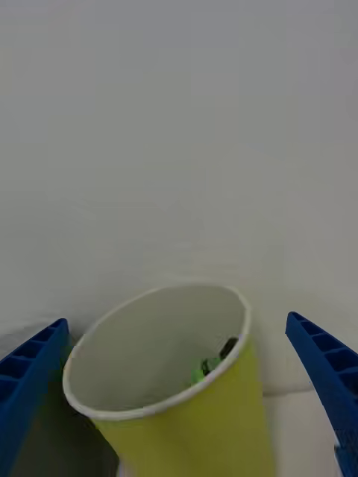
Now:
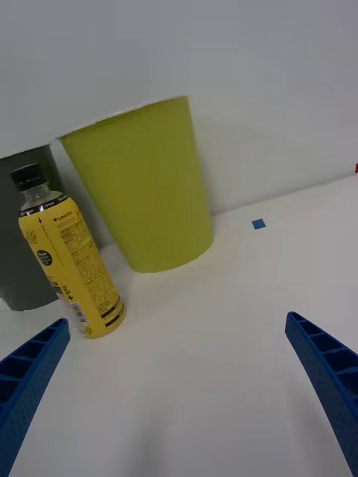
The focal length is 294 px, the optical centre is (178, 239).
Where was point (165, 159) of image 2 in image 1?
[221, 443]
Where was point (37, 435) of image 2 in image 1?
out of view
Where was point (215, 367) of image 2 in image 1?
out of view
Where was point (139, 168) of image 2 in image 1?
[182, 460]
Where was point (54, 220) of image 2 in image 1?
out of view
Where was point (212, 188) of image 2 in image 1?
[278, 369]
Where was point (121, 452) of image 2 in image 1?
out of view
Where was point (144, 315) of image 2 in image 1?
out of view
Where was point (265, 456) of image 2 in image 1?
out of view
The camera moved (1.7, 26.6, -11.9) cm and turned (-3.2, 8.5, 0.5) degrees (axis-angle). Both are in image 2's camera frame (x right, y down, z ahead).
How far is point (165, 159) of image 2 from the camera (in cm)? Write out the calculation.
Same point in image 1: (221, 443)
Lens distortion: small
With the camera's turn undone = (221, 443) rotated by (3.2, -8.5, -0.5) degrees = (178, 417)
Shift in y = 417 - 159 = 258 px
Pixels from centre = 417 - 239 = 178 px
Depth = (focal length · move down - pixels from centre · move ahead) / shift = (294 · 26.6 - 178 · (-11.9)) / 258 = (7820.4 - (-2118.2)) / 258 = 9938.6 / 258 = 38.5 cm
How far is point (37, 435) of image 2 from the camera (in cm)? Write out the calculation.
Same point in image 1: out of view, so can't triangulate
Depth by eye ≈ 25.1 cm
